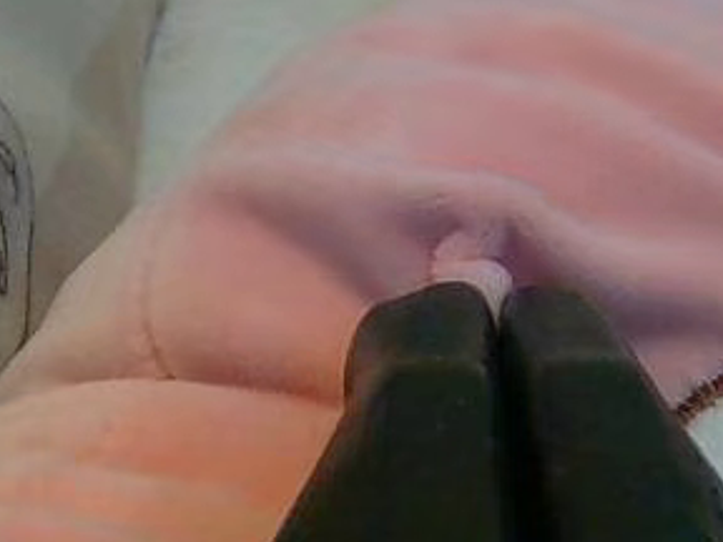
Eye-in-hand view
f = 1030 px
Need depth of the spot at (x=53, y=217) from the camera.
0.260 meters.
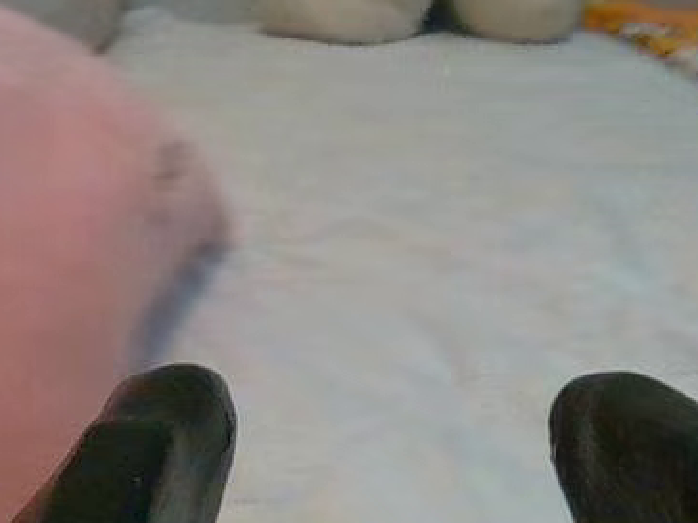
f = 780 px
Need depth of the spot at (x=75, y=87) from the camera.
0.369 meters.
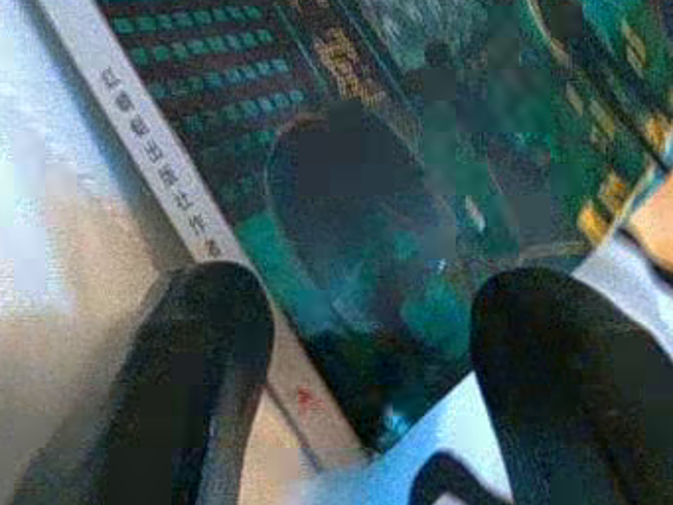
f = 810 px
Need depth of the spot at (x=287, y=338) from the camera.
0.110 meters.
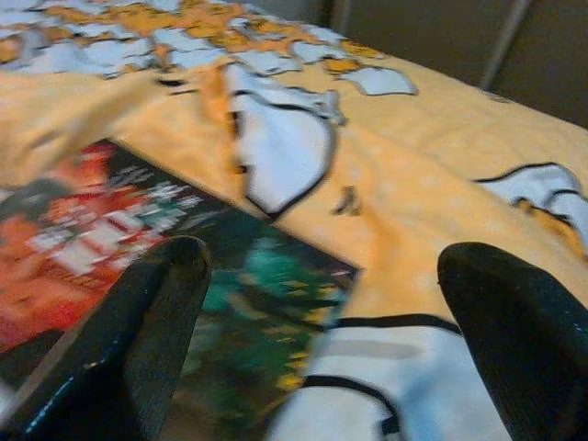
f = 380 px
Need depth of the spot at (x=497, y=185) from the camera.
0.363 meters.
